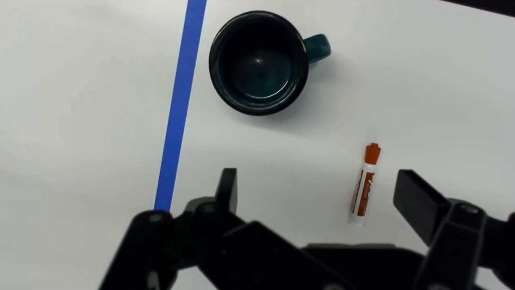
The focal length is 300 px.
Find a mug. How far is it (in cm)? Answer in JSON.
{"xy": [259, 66], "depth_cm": 38.3}
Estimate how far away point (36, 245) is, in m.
0.461
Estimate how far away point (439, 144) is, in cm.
40.5
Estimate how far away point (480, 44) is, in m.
0.378
